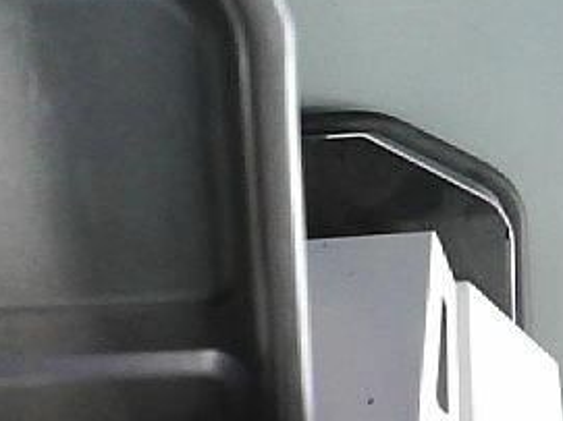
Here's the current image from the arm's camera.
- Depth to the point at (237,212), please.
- 11.8cm
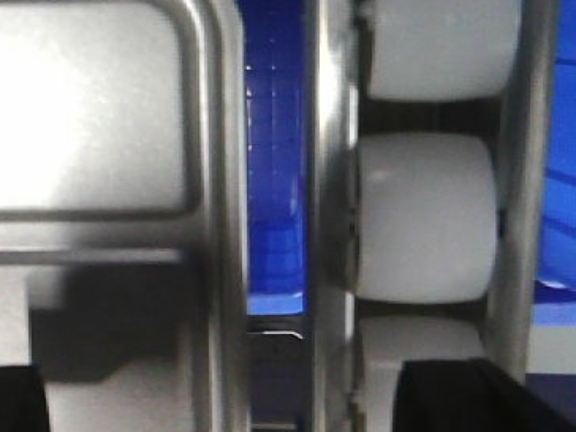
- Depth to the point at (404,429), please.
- 10.8cm
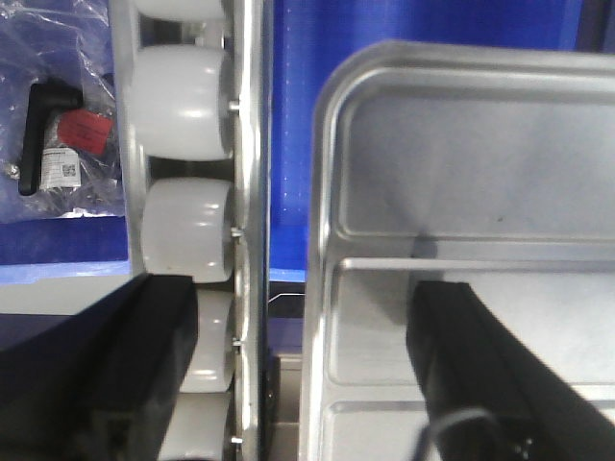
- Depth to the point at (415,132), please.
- 11.3cm
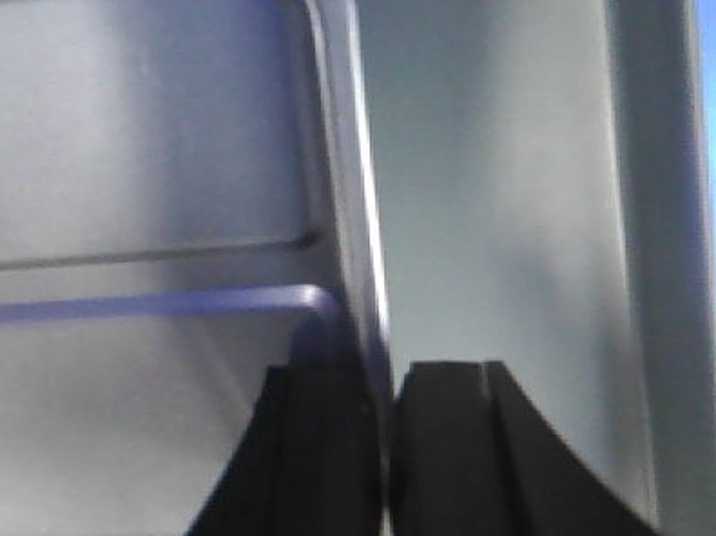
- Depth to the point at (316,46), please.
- 11.0cm
